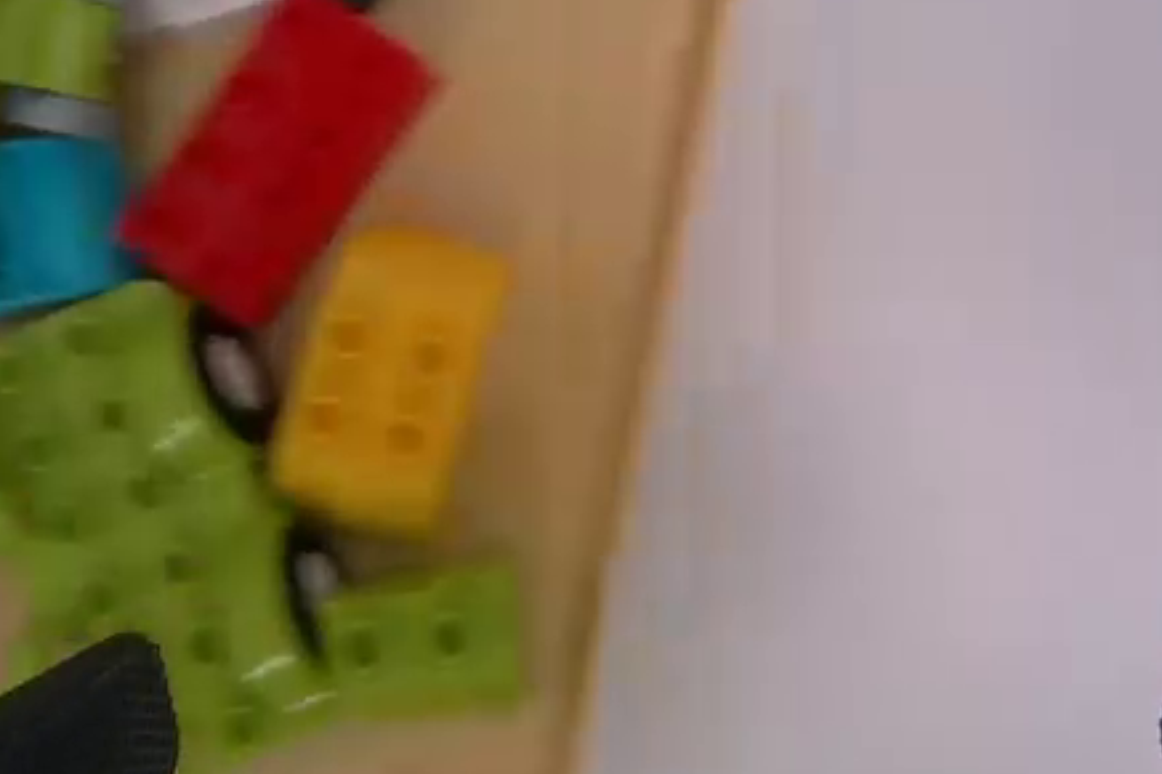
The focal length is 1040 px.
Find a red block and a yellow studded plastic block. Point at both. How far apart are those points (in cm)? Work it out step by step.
Red block: at (317, 102), depth ≈ 20.6 cm
Yellow studded plastic block: at (394, 347), depth ≈ 20.4 cm
Offset in the image plane ≈ 5.1 cm
Depth offset = 20.6 − 20.4 = 0.2 cm
Straight-line distance = √(offset in the image plane² + depth offset²) = √(5.1² + 0.2²) = 5.1 cm
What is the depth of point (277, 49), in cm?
20.6
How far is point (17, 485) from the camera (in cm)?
20.1
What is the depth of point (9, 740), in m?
0.072
